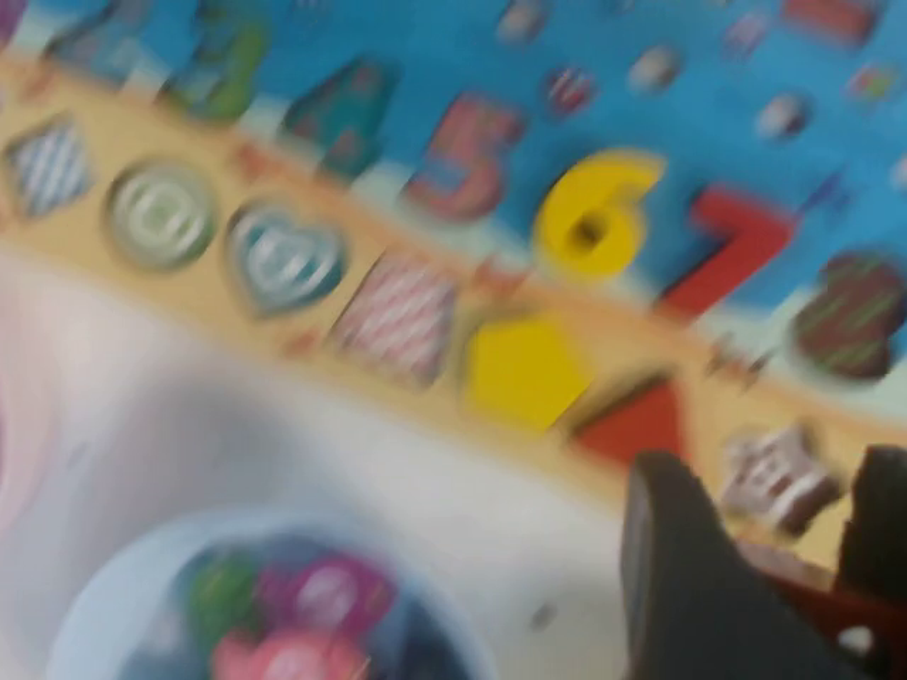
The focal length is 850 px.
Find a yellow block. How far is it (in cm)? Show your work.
Pixel: (527, 374)
Opposite edges: (477, 330), (564, 411)
Size in the image = sqrt((564 - 477)**2 + (411 - 330)**2) = 119 px
True size ~ 3.6 cm
Depth = focal length * true size / size in the image = 850 * 3.6 / 119 = 25.7 cm
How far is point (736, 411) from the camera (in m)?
0.255
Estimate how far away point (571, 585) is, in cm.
26.1
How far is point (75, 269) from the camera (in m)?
0.281
